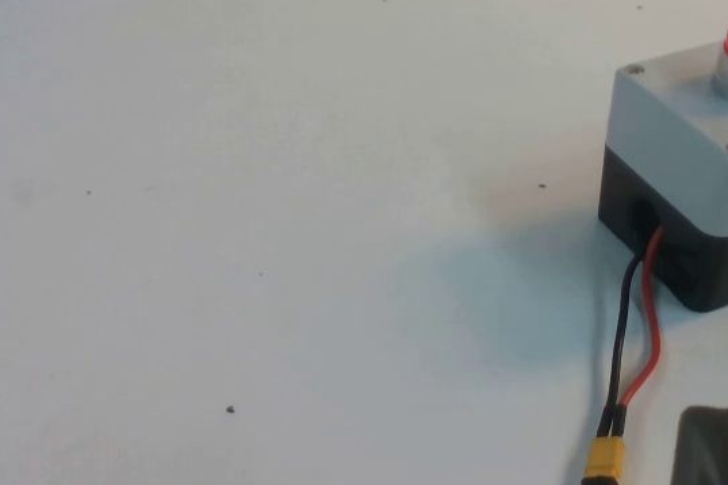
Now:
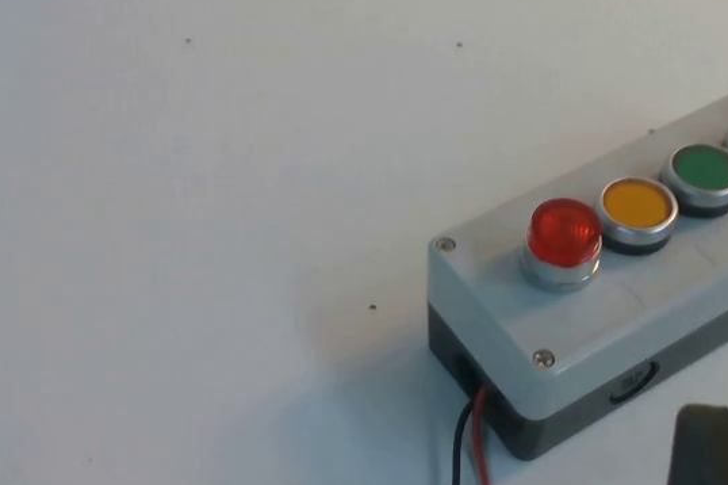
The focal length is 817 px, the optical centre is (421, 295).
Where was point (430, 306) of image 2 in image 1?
[608, 153]
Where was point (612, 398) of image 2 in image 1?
out of view
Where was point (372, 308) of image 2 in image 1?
[541, 187]
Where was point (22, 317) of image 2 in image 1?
[214, 174]
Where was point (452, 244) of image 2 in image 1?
[640, 70]
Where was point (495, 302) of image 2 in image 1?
[685, 108]
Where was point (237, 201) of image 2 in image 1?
[417, 108]
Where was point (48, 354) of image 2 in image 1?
[233, 200]
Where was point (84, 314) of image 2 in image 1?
[269, 176]
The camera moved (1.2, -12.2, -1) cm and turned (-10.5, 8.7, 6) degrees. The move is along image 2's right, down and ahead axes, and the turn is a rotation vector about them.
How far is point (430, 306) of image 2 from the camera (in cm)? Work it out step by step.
In image 1: (608, 153)
Lens distortion: small
Corrected for the turn = (608, 153) rotated by (10.5, -8.7, -6) degrees = (463, -16)
Shift in y = -16 - 306 = -322 px
Pixels from centre = -16 - 295 = -311 px
Depth = (focal length · move down - pixels from centre · move ahead) / shift = (817 · (-12.2) - (-311) · (-1)) / (-322) = (-9967.4 - 311) / (-322) = -10278.4 / (-322) = 31.9 cm
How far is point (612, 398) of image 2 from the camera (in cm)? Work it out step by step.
In image 1: out of view, so can't triangulate
Estimated depth ≈ 31.5 cm
